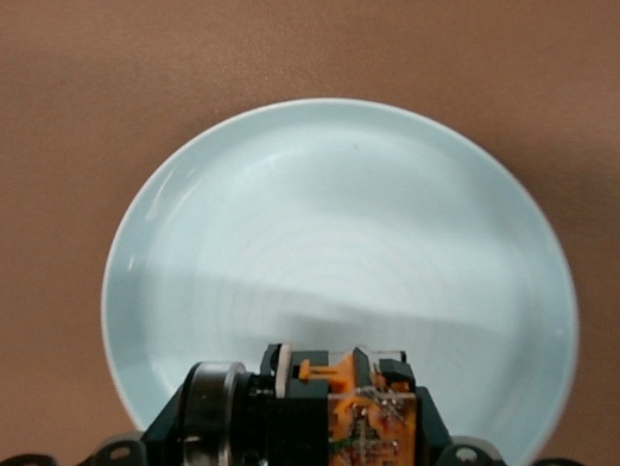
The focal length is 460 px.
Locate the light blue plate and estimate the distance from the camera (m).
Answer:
(341, 228), 0.179 m

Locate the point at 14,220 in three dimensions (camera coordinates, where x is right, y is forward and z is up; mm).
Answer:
(-127, 203, 5)

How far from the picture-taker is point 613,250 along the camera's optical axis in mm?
170

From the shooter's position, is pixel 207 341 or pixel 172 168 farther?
pixel 207 341

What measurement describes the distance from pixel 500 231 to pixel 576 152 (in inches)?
1.58

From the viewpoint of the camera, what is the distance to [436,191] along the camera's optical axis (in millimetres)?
169

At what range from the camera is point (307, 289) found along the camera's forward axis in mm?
187

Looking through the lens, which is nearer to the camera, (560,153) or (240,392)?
(240,392)

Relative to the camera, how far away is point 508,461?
0.180 meters

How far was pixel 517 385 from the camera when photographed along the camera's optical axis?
17.7cm

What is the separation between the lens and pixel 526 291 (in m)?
0.169

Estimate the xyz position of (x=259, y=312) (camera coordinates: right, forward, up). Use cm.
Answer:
(-2.1, 19.1, -3.3)

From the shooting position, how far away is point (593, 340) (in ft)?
0.584

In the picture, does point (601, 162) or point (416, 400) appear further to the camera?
point (601, 162)

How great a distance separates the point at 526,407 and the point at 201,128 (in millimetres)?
169

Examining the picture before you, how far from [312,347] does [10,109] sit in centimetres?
15.7

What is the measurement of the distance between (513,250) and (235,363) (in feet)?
0.350

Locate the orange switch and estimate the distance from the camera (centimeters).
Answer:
(331, 428), 11.9 centimeters

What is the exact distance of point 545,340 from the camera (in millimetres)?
169
